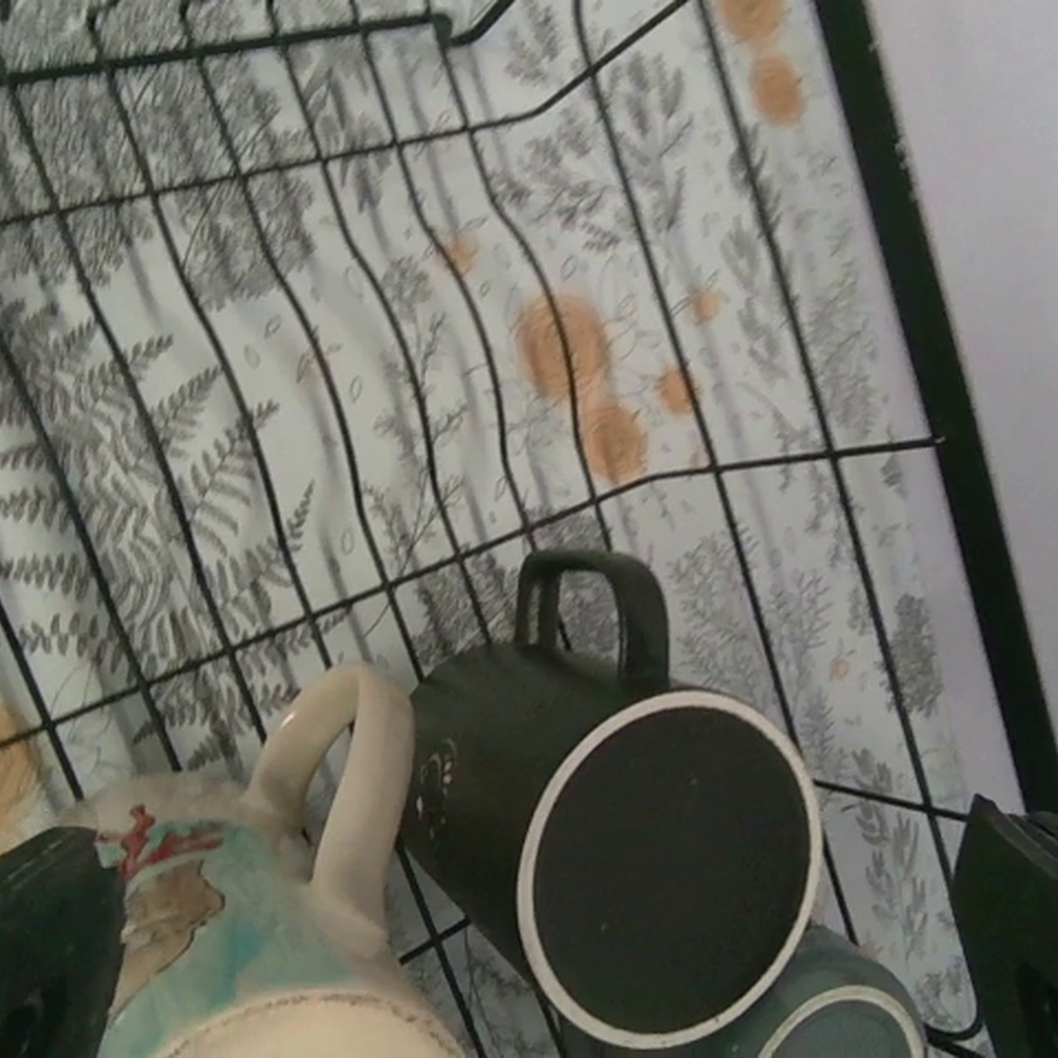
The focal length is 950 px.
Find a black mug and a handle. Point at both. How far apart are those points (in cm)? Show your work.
Black mug: at (609, 827), depth: about 21.3 cm
Handle: at (622, 571), depth: about 24.8 cm
Difference in the image plane: about 5.6 cm
Depth difference = 24.8 - 21.3 = 3.5 cm
Distance = sqrt(difference in the image plane^2 + depth difference^2) = sqrt(5.6^2 + 3.5^2) = 6.6 cm
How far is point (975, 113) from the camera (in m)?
0.362
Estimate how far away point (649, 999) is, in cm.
21.7
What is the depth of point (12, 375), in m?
0.273
